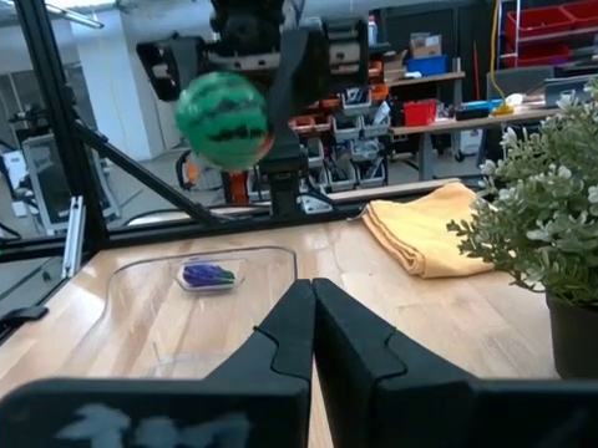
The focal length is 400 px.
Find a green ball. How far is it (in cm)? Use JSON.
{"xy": [221, 113], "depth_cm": 23.9}
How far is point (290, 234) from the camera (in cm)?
67.9
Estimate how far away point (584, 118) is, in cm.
24.6
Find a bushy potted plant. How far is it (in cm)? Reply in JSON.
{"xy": [566, 228], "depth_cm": 22.9}
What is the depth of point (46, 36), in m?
0.619
